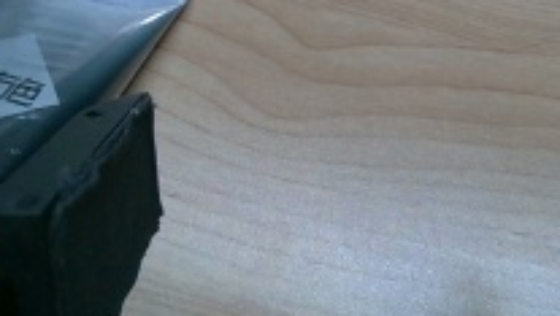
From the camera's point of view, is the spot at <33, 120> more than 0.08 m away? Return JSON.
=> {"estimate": true}
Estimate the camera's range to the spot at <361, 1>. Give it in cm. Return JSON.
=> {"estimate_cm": 17.6}
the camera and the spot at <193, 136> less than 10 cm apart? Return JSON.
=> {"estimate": false}
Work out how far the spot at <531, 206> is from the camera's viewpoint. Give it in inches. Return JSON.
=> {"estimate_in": 5.7}
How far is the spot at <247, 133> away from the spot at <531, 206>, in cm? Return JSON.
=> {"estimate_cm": 7.6}
